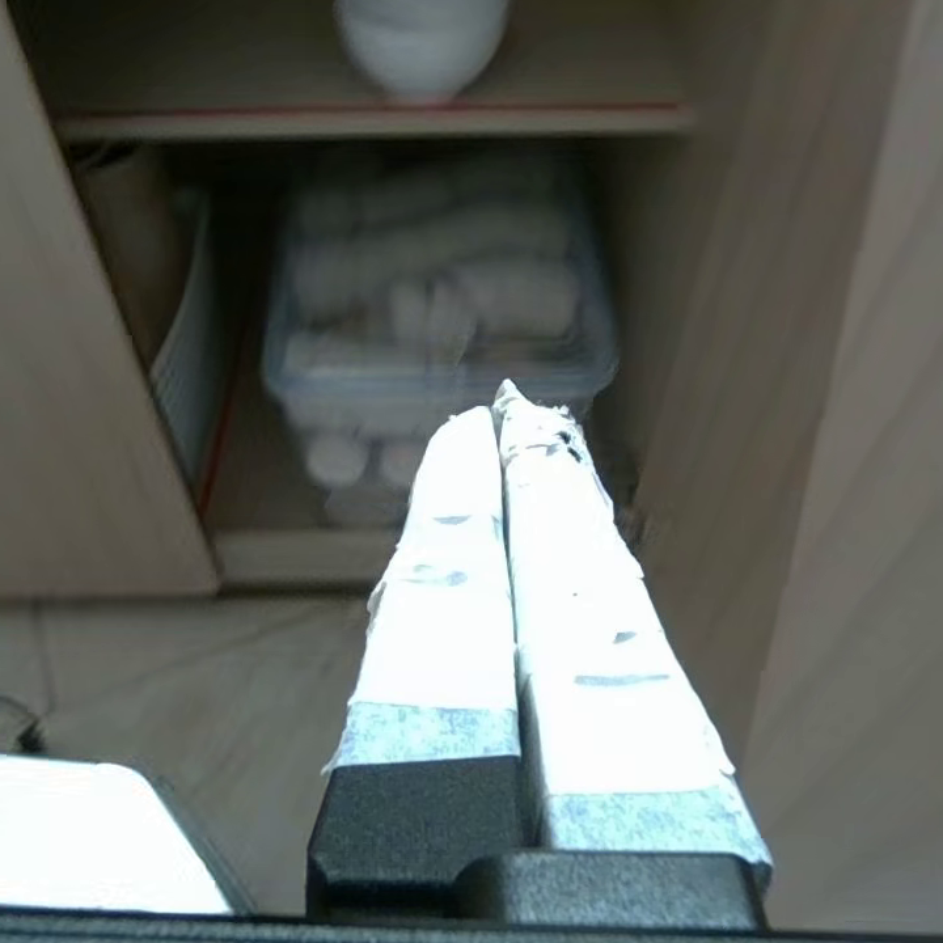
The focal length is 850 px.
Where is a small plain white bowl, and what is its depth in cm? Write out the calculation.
Pixel: (422, 43)
Edges: (347, 52), (494, 52)
Apparent size = 494 - 347 = 147 px
Actual size ≈ 9.8 cm
Depth = focal length · actual size / apparent size = 850 · 9.8 / 147 = 56.7 cm
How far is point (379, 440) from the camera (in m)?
0.784
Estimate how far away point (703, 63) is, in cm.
55.2
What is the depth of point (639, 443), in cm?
73.7
